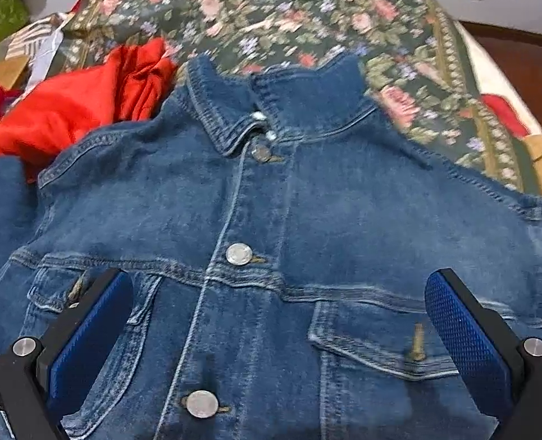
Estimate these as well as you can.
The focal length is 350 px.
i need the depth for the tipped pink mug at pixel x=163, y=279 Tipped pink mug not visible
